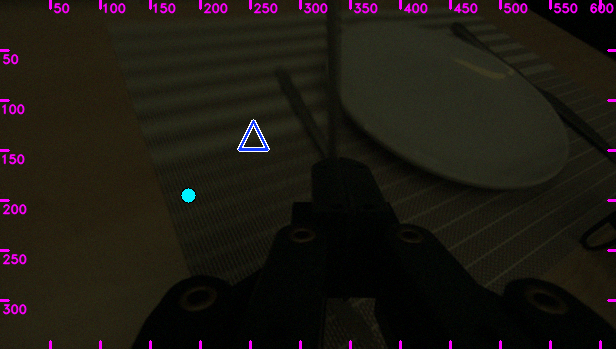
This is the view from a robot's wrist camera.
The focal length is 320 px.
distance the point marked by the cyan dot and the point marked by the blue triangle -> Looks like 5.9 cm.
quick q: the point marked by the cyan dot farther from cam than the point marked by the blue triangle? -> no
